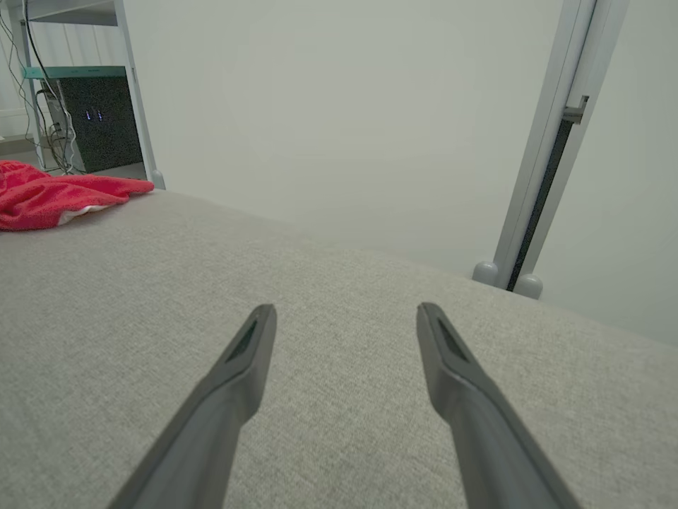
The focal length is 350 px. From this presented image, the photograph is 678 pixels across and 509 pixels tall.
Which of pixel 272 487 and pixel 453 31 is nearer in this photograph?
pixel 272 487

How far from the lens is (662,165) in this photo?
17.70 inches

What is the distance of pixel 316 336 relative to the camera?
219 mm

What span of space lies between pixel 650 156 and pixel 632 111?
2.51 inches

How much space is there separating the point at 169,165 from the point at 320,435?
1047 mm

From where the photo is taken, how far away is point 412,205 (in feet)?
2.198

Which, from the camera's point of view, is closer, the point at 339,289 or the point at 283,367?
the point at 283,367

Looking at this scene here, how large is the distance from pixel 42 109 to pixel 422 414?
75.14 inches

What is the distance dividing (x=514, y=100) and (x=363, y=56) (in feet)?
0.879

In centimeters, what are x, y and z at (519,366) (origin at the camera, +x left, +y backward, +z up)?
(-10.3, -19.3, -6.4)

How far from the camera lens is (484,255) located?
0.617 metres

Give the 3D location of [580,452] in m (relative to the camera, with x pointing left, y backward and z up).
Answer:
(-0.103, -0.139, -0.084)

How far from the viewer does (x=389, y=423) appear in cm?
15.4

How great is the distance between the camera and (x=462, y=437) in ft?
0.237

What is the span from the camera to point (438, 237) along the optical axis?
65.7 centimetres

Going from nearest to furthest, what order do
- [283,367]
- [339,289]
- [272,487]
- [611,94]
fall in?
[272,487]
[283,367]
[339,289]
[611,94]

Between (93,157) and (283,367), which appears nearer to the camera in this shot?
(283,367)

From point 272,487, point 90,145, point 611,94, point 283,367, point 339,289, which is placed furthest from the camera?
point 90,145

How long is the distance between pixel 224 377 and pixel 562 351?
212 millimetres

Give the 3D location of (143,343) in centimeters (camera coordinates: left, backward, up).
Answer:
(12.2, -21.3, -5.5)

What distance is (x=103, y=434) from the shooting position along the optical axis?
148mm

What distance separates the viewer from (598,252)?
20.47 inches

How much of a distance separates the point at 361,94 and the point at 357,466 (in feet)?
2.116
